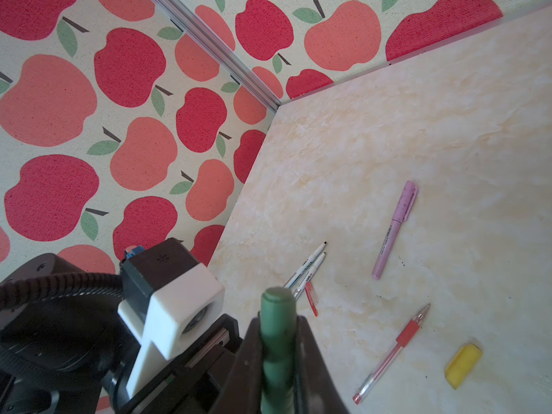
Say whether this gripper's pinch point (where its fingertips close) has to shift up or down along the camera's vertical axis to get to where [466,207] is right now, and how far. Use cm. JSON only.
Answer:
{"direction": "up", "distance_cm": 4.7}

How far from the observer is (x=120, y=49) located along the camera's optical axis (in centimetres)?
55.7

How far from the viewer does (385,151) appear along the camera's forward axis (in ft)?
1.28

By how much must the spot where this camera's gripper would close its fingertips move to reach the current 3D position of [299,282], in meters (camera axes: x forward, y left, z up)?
(0.317, -0.042, -0.077)

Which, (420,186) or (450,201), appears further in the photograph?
(420,186)

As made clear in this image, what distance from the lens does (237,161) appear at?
77.4 cm

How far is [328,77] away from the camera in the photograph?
2.015 feet

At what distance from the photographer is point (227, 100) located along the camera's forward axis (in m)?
0.73

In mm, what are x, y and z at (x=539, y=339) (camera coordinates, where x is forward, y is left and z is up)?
(202, -226, -106)

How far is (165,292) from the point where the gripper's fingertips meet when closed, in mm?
55

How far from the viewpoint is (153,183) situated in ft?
2.08

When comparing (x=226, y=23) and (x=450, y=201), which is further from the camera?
(x=226, y=23)

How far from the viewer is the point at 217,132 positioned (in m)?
0.72

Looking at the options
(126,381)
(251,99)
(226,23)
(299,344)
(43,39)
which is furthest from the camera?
(251,99)

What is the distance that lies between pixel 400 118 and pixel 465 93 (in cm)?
9.0

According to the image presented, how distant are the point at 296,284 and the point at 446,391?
230 mm

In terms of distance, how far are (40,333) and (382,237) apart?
35.5 centimetres

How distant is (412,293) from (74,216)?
2.261 ft

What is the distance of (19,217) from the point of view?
1.612ft

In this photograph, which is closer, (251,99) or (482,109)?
(482,109)

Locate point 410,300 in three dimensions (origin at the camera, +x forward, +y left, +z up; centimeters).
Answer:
(28.2, -16.1, -10.4)

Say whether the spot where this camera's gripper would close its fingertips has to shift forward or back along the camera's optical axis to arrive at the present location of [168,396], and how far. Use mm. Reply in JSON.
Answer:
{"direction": "forward", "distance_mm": 47}

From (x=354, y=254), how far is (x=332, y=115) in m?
0.32

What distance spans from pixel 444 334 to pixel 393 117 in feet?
1.04

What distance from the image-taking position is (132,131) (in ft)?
1.94

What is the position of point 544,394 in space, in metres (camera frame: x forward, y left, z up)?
(0.190, -0.215, -0.141)

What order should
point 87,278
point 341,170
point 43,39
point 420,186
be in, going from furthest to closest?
point 43,39 → point 341,170 → point 420,186 → point 87,278
